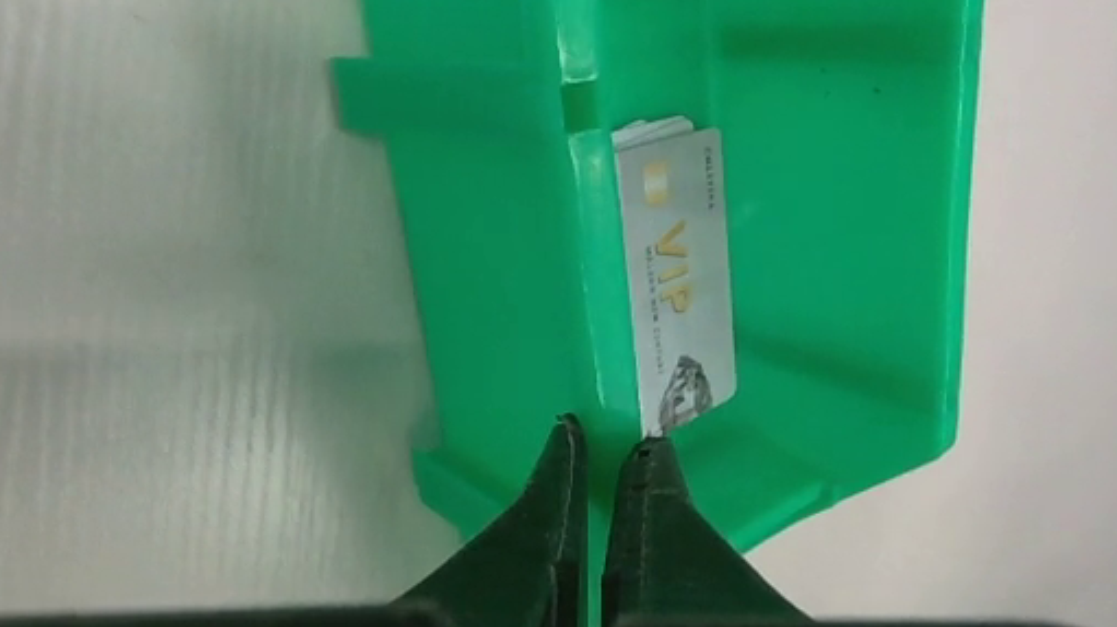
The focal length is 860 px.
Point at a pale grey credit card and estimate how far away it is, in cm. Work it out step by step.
Location: (669, 173)
Endpoints: (666, 121), (691, 417)
Span in pixels = √((691 − 666)² + (417 − 121)²) = 297 px
True span ≈ 8.8 cm
Distance from the camera = focal length × true span ÷ span in pixels = 860 × 8.8 ÷ 297 = 25.5 cm
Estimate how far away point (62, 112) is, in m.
0.142
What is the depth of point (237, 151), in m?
0.162
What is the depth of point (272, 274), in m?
0.172
